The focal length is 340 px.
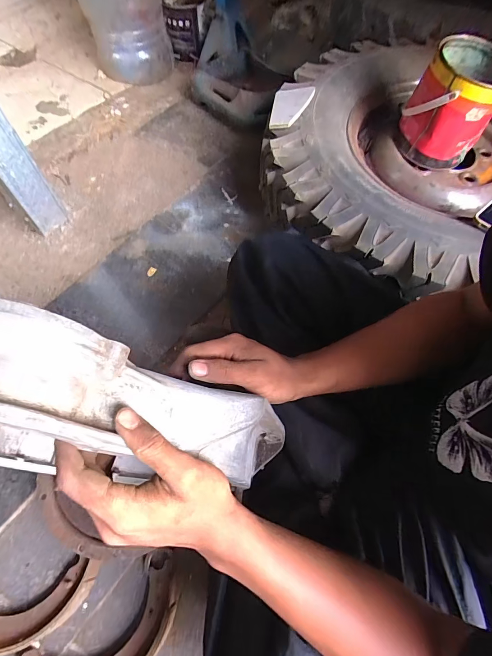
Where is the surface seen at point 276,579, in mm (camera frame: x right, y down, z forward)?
(24, 200, 260)

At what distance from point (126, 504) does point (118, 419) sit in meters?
0.06

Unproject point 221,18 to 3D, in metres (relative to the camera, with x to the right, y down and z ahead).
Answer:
(-0.072, -0.940, 1.057)

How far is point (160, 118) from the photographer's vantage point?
1.05 meters

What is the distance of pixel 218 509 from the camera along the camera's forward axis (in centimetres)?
25.0

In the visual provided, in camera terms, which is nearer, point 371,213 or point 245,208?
point 371,213

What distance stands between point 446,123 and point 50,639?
1.03 metres

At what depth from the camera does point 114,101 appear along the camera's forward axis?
1.12 metres

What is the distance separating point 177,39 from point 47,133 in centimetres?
52.0

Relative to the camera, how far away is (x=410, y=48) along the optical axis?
2.478 ft

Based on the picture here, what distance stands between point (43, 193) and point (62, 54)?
0.80 meters

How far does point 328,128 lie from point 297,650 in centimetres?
77.6

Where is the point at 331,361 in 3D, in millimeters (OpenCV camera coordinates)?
(94, 37, 362)

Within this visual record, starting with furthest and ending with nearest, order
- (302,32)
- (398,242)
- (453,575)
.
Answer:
(302,32)
(398,242)
(453,575)

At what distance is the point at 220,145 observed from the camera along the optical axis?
3.260 feet

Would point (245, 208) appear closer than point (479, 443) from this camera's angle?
No

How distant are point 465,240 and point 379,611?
1.689ft

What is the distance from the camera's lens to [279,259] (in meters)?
0.46

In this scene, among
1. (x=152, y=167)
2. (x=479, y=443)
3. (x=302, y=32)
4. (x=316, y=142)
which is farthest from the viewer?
(x=302, y=32)

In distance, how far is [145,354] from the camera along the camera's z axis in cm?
67.4

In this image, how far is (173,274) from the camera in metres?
0.77

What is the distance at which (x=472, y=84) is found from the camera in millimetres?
525

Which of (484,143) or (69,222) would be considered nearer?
(484,143)
